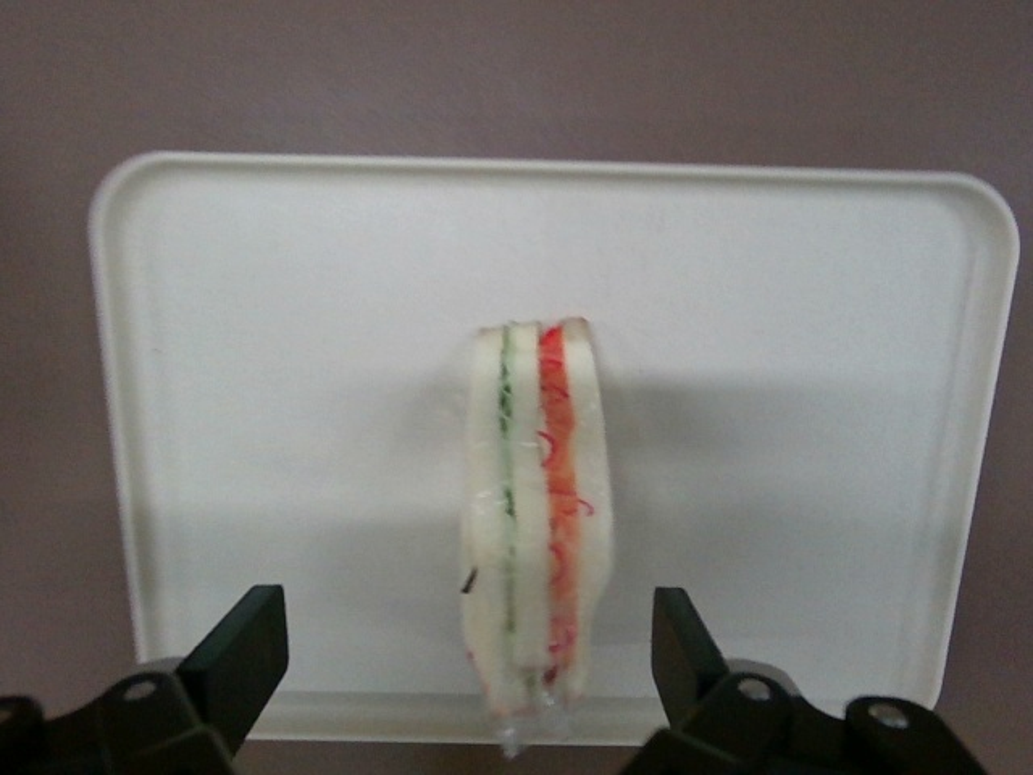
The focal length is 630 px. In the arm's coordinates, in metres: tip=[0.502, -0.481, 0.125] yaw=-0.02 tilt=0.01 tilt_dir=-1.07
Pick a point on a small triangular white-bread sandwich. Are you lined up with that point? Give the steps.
Small triangular white-bread sandwich: at (533, 541)
Spot straight below the gripper: (485, 516)
Gap right in the picture ~ 0.016 m
Gap up in the picture ~ -0.008 m
Picture right, in the arm's axes = (cos(yaw), sin(yaw)) = (cos(-0.02), sin(-0.02)) = (1.000, -0.020)
Picture up, in the arm's axes = (-sin(yaw), cos(yaw)) = (0.020, 1.000)
Move = gap right * picture right + gap up * picture up = 0.016 * (1.000, -0.020) + (-0.008) * (0.020, 1.000) = (0.016, -0.008) m
Target = tip + move = (0.502, -0.481) + (0.016, -0.008) = (0.518, -0.489) m
Length of the move = sqrt(0.016**2 + (-0.008)**2) = 0.018 m
Lined up (within 0.02 m)? 0.018 < 0.02, so yes
